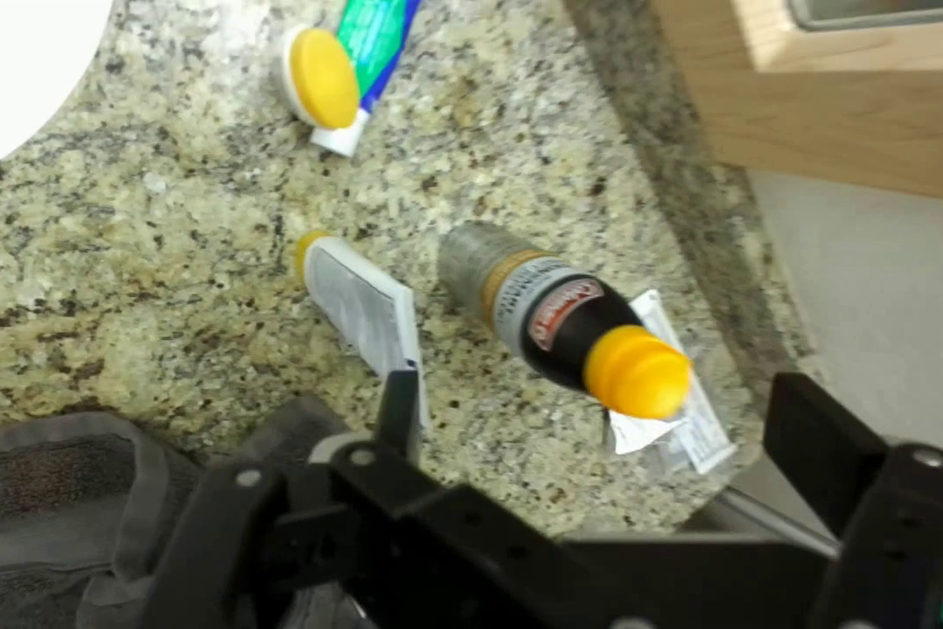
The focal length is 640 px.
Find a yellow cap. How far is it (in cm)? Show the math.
Pixel: (636, 369)
Endpoints: (613, 410), (662, 340)
Size in pixels = √((662 − 613)² + (410 − 340)²) = 85 px
True size ≈ 3.2 cm
Depth = focal length × true size ÷ size in pixels = 640 × 3.2 ÷ 85 = 24.1 cm
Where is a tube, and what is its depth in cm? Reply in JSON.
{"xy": [371, 33], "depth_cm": 31.6}
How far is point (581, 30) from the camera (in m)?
0.370
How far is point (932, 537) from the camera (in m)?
0.088
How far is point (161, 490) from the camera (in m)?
0.333
